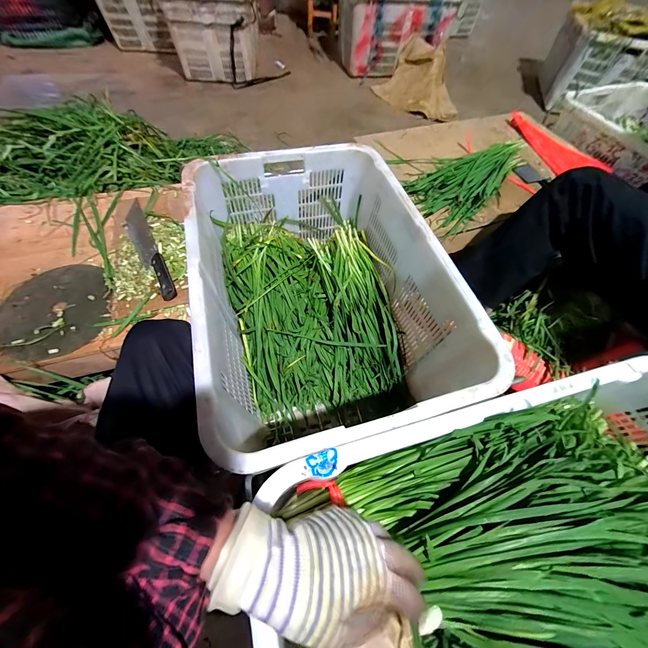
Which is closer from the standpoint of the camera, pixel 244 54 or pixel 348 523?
pixel 348 523

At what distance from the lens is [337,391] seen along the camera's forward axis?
26.57 inches

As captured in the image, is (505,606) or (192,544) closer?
(192,544)

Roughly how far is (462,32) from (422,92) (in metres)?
0.851

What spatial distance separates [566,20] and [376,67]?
3.275ft

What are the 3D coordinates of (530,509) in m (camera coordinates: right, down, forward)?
(0.236, 0.212, 0.313)

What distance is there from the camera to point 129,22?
1372 mm

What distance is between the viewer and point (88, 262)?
0.569 m

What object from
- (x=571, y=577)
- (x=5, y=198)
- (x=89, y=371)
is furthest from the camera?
(x=5, y=198)

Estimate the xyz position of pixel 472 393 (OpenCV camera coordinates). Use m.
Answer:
(0.213, 0.099, 0.390)

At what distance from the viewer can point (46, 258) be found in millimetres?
568

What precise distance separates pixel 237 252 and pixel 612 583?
2.660 ft

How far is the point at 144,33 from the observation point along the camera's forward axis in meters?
1.430

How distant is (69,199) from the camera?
0.636 meters

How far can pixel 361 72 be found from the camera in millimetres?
1451

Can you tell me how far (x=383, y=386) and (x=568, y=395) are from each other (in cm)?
36.7

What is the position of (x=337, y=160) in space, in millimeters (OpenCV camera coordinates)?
(35, -411, 686)

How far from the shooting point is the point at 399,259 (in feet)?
2.141

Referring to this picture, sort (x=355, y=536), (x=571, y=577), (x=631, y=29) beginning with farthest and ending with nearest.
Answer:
(x=631, y=29)
(x=571, y=577)
(x=355, y=536)

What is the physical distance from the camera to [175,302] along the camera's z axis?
53.3 centimetres

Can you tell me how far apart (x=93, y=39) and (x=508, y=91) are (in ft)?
7.687

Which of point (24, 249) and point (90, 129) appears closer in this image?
point (24, 249)

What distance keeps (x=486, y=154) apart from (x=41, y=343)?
42.70 inches
